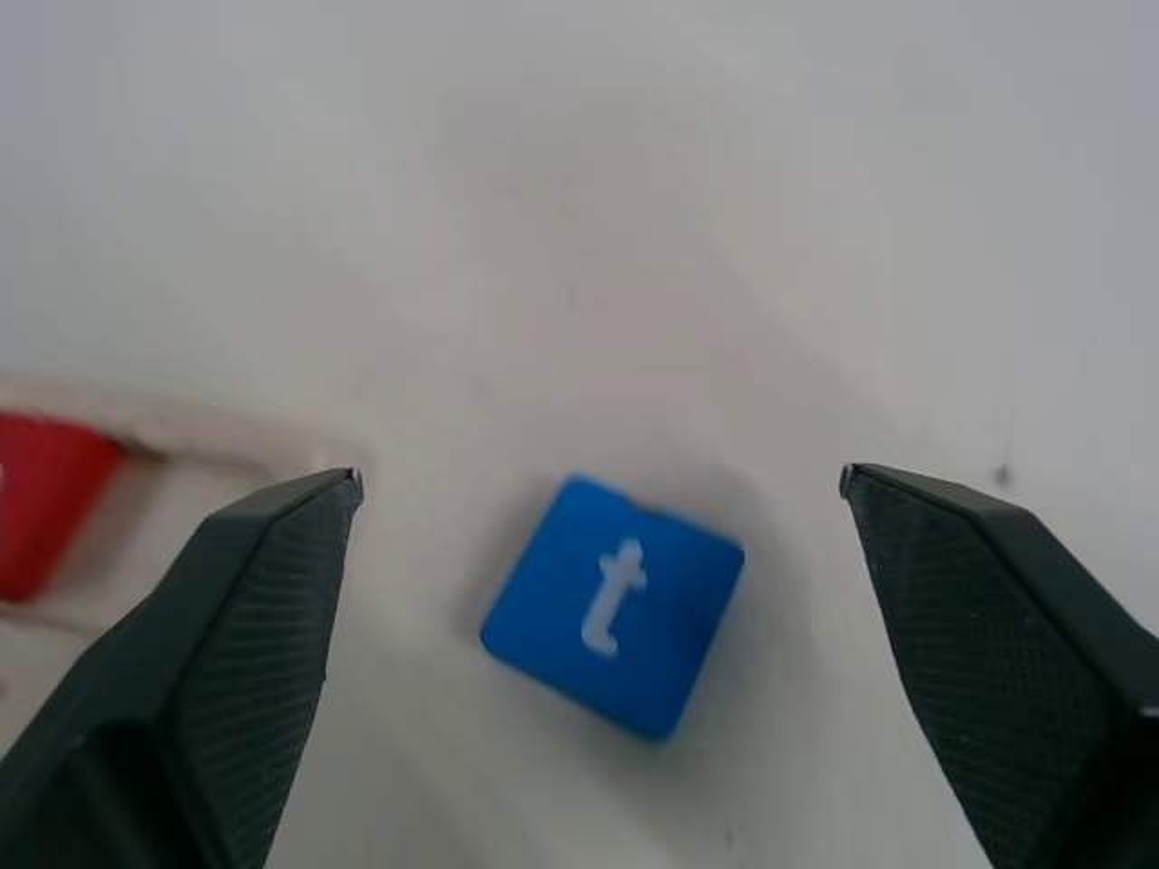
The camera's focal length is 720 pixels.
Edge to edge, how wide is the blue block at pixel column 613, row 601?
Somewhere near 3.3 cm.
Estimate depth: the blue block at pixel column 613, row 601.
Roughly 11.5 cm from the viewpoint.
